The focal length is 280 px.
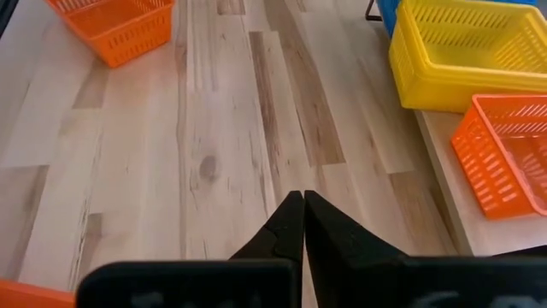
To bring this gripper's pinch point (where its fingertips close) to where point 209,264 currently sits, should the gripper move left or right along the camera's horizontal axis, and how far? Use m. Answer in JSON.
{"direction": "left", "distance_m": 0.019}

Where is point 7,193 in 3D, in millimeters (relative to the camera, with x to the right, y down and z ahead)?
(-252, 36, 255)

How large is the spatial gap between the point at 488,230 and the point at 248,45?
356 mm

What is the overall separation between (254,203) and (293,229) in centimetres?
21.2

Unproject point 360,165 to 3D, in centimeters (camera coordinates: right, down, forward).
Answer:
(9.5, 1.1, 31.7)

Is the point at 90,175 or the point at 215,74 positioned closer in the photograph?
the point at 90,175

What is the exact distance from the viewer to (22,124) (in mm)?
292

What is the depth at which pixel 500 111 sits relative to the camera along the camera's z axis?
273mm

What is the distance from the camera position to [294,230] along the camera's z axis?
71 mm

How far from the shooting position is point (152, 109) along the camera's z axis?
32.2 centimetres

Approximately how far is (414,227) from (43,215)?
35.9 centimetres

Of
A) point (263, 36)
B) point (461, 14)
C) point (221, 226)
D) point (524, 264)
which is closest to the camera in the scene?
point (524, 264)

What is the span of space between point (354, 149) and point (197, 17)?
0.996ft

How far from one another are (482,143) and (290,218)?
25.6 centimetres

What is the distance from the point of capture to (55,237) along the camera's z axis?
24.2 cm

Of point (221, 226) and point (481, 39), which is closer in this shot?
point (221, 226)

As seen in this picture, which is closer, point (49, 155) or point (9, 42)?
point (49, 155)

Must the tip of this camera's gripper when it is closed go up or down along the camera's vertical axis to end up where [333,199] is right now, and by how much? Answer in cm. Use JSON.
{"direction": "down", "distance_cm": 2.8}

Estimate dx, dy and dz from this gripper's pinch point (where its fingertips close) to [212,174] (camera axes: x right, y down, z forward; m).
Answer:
(-0.079, 0.001, 0.181)

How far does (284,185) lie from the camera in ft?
0.963

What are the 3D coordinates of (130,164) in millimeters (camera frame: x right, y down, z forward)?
(-152, 9, 284)

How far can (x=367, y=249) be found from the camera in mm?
62

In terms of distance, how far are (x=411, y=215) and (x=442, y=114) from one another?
0.395ft

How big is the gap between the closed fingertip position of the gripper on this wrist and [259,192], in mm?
181

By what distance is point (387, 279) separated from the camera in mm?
42

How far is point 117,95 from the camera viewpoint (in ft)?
1.071

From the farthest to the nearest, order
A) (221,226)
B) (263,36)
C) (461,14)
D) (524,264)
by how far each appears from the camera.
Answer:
(263,36) → (461,14) → (221,226) → (524,264)
